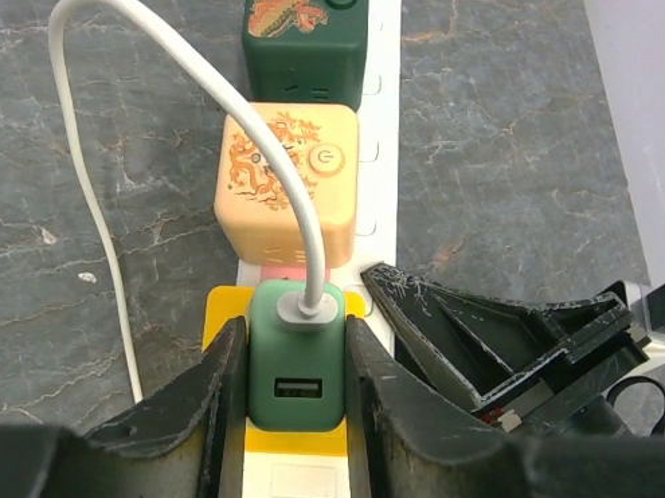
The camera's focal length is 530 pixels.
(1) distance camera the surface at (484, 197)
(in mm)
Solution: ~411 mm
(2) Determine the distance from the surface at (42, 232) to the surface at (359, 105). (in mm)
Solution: ~170 mm
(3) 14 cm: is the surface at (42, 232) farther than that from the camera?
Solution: yes
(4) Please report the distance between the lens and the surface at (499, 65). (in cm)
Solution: ~46.9 cm
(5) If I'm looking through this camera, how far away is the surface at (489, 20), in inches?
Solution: ~18.8 in
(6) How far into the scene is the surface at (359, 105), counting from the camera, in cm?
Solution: ~28.2 cm
